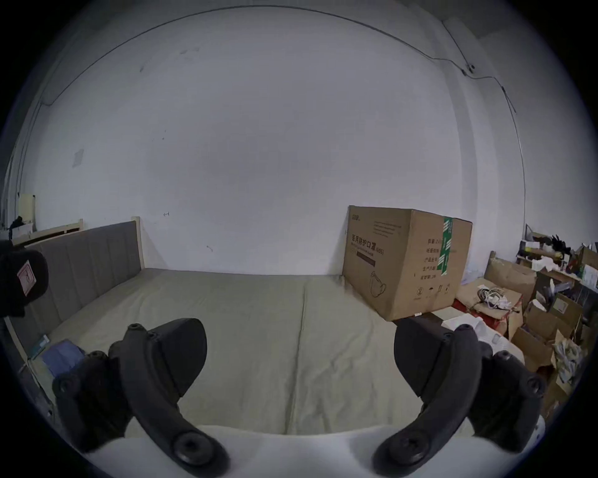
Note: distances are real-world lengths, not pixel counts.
Next, the distance between the point at (239, 217) and the point at (167, 149).
My estimate is 73.2cm.
Could you estimate how far the point at (307, 242) is from the camera?
Its depth is about 115.2cm.
If I drew a straight line from the point at (277, 148) to the point at (288, 99), how long would it be?
roughly 37.7cm
quick q: the point at (320, 334) farther from cam than the point at (247, 240)? (yes/no)
no
How far does the camera sit from the point at (167, 149)?
It's about 89.0cm away.
